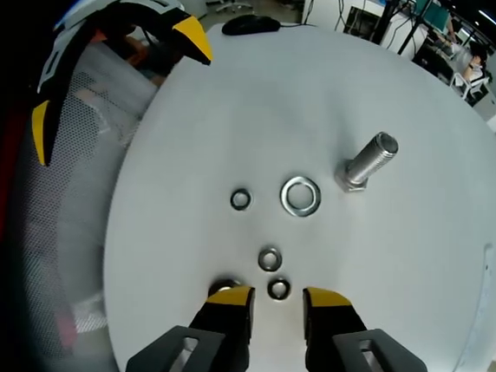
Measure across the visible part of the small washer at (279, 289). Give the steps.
Real size ≈ 1.8 cm
Edge pixels: (267, 289), (290, 289)
Apparent size = 290 - 267 = 23 px
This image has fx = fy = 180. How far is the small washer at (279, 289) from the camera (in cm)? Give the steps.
Distance = focal length × real size / apparent size = 180 × 1.8 / 23 = 14.1 cm
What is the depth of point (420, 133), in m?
0.177
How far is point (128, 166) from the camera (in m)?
0.161
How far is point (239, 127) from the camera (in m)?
0.169
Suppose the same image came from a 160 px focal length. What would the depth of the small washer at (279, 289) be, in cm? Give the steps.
Distance = focal length × real size / apparent size = 160 × 1.8 / 23 = 12.5 cm
